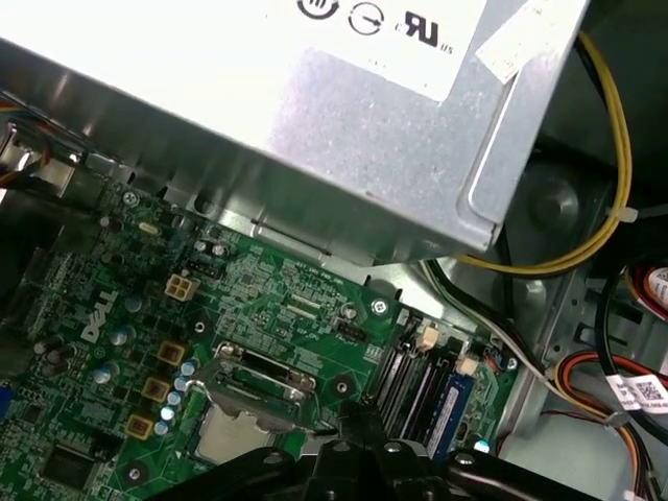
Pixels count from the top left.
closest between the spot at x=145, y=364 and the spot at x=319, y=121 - The spot at x=319, y=121.
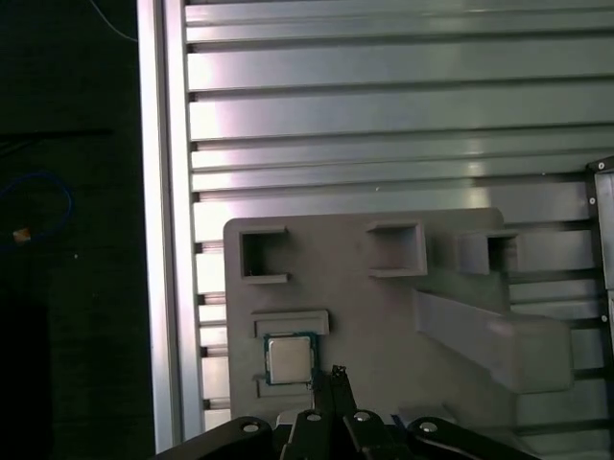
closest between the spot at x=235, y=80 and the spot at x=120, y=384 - The spot at x=235, y=80.
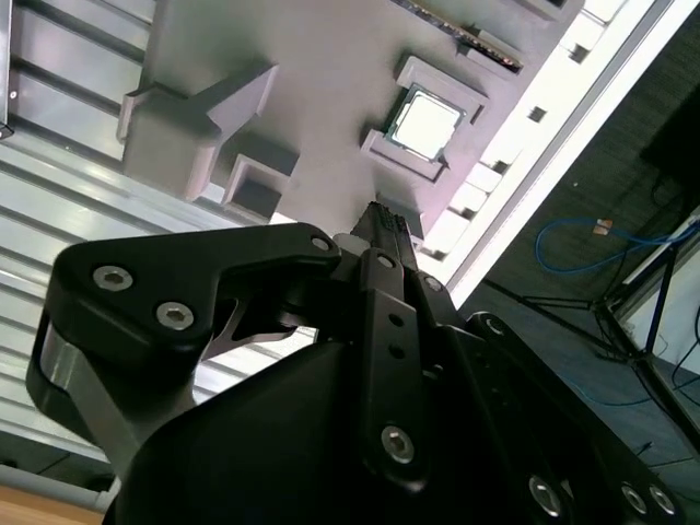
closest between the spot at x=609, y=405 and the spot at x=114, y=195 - The spot at x=114, y=195.
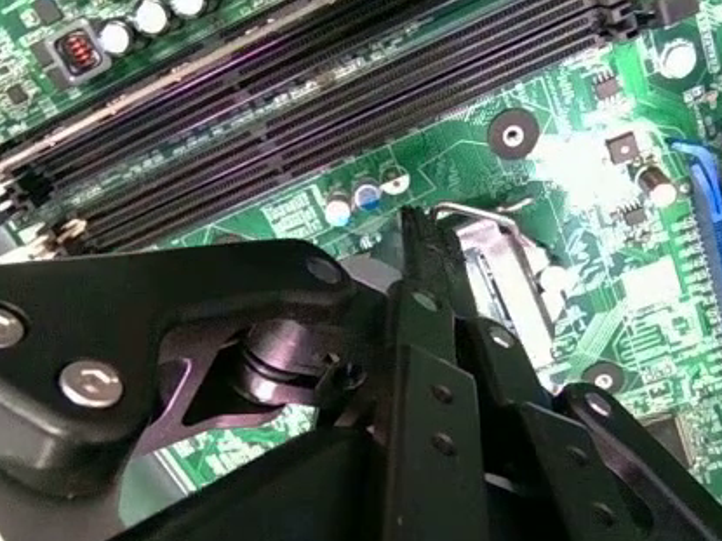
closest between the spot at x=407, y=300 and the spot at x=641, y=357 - The spot at x=407, y=300.
